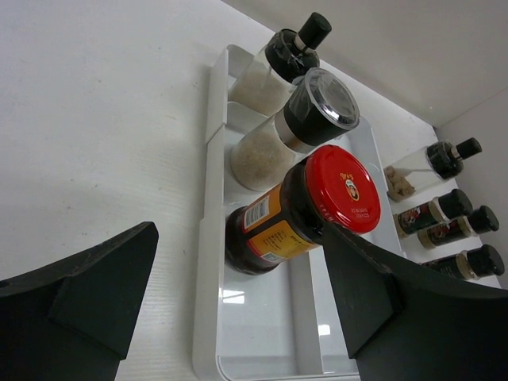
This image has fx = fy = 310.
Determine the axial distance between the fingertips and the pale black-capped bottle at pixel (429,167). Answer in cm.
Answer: 24.4 centimeters
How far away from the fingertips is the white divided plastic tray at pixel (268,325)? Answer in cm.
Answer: 17.5 centimeters
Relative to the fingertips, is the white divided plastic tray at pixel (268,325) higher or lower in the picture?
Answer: lower
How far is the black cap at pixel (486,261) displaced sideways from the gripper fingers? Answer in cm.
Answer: right: 30.7 centimeters
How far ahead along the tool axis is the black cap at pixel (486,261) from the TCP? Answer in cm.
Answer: 10.0 centimeters
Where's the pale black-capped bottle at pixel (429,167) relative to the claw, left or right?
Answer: right
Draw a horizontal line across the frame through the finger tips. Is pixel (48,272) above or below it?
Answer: below
